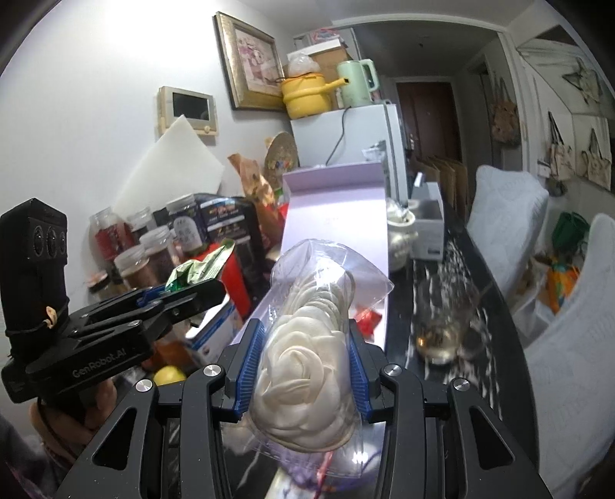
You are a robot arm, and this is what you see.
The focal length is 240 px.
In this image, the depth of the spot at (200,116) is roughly 58.2 centimetres.
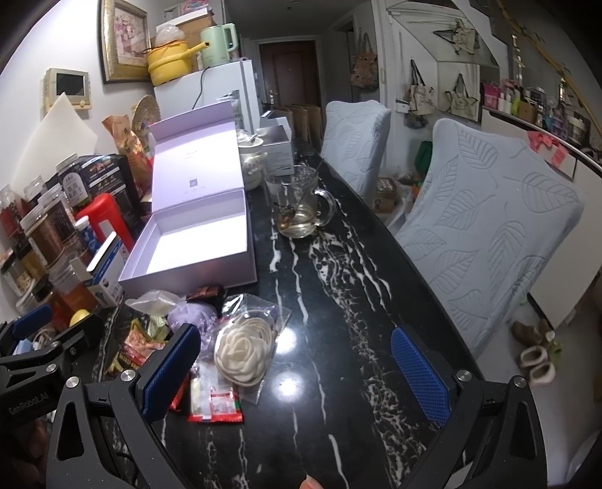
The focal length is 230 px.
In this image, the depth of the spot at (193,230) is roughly 46.7 centimetres.
